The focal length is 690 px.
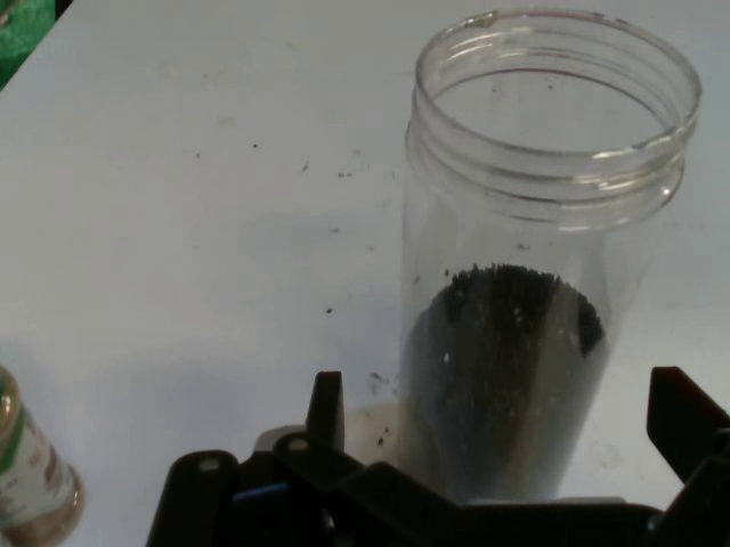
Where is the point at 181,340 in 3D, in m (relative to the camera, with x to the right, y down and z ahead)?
(-0.090, 0.033, 0.341)

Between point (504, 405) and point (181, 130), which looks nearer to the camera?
point (504, 405)

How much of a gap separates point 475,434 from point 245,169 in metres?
0.270

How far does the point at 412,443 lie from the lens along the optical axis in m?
0.256

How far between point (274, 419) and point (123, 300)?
0.368 ft

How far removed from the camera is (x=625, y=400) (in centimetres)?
31.0

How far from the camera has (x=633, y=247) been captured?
0.357 meters

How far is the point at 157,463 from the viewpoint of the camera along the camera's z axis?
0.295m

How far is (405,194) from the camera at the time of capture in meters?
0.404

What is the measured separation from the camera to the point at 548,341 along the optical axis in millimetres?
183

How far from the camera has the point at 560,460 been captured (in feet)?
0.798

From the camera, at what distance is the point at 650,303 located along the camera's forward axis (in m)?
0.349

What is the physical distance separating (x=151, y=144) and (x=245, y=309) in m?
0.165

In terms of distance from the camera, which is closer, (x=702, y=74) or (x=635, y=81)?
(x=635, y=81)

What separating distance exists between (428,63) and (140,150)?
32.8 cm

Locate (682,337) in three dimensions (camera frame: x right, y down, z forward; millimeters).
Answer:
(152, 31, 333)

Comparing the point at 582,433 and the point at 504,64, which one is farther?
the point at 582,433
